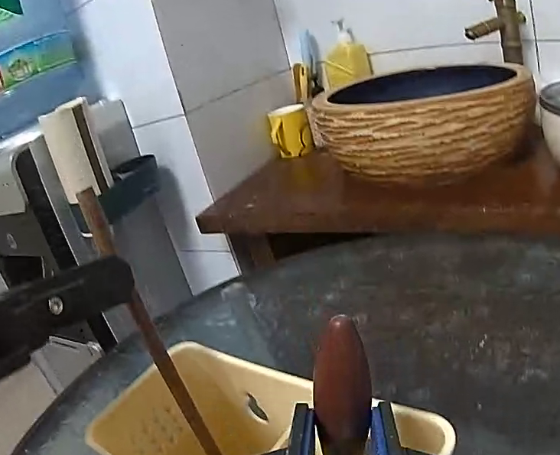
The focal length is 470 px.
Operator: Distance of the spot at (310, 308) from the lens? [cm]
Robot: 50.4 cm
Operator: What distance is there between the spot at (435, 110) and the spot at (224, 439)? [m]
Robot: 0.528 m
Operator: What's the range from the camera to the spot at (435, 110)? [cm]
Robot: 60.9 cm
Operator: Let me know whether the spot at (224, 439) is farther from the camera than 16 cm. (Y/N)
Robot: Y
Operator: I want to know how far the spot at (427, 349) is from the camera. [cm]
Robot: 39.2 cm
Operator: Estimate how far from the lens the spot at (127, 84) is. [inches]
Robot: 35.2 in
